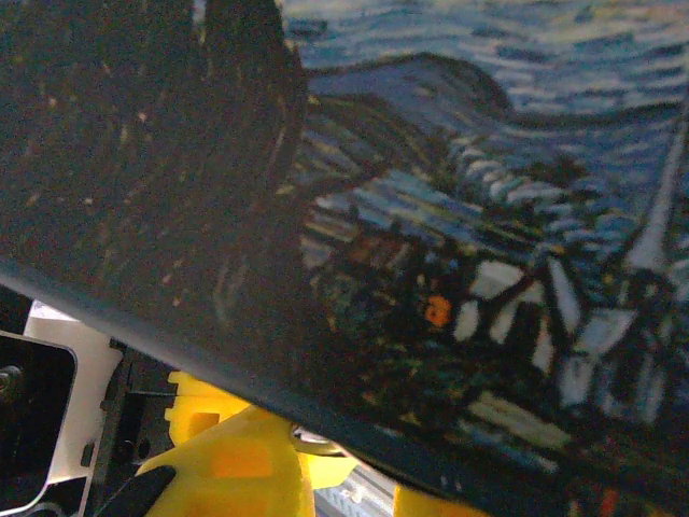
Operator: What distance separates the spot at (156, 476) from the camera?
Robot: about 2.3 inches
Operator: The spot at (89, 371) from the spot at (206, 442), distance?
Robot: about 3.1 inches
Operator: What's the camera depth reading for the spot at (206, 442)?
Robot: about 2.7 inches
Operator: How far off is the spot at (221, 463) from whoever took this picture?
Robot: about 2.5 inches
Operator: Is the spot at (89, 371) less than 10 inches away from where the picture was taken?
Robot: yes
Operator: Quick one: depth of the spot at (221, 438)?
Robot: about 2.8 inches
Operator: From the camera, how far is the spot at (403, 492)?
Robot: about 2.3 inches
